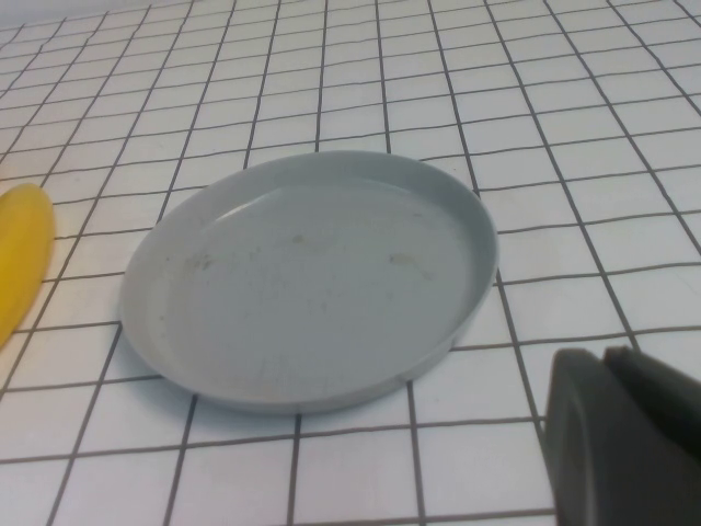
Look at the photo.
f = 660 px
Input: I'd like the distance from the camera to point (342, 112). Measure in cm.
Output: 46.9 centimeters
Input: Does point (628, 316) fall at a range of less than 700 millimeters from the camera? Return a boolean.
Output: True
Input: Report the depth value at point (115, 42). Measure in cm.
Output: 61.6 centimeters
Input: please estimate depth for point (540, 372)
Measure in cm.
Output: 28.3 centimeters
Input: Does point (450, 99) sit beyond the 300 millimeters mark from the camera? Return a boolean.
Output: True
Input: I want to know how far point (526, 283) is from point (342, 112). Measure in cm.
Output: 20.8 centimeters
